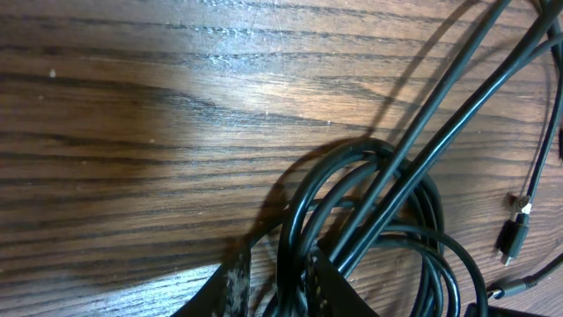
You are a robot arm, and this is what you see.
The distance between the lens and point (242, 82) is 8.5 centimetres.
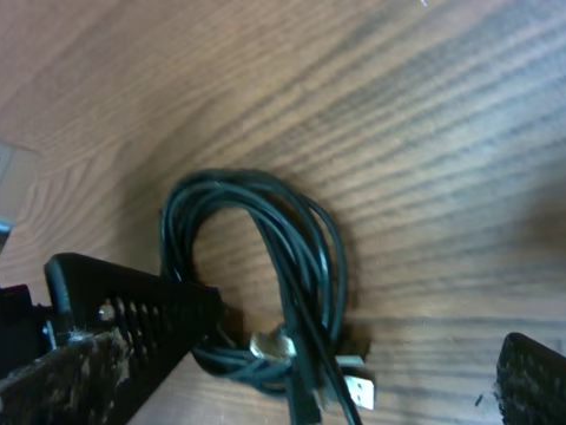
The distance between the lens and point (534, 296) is 13.0 centimetres.
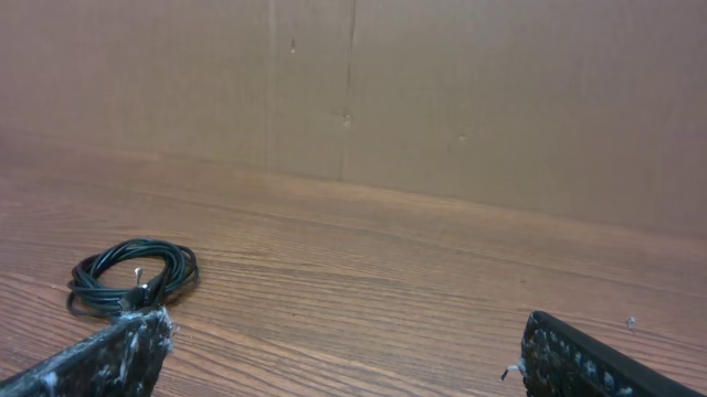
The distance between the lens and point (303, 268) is 41.9 centimetres.
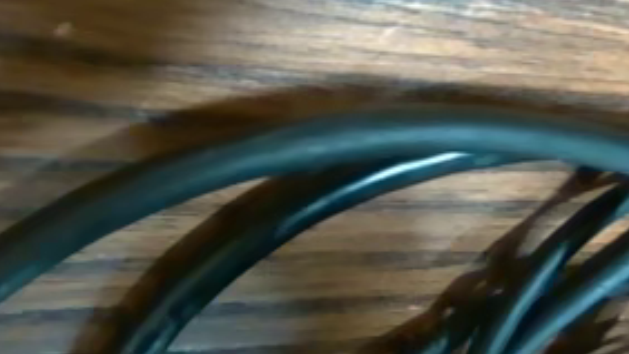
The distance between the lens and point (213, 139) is 6.5 centimetres.
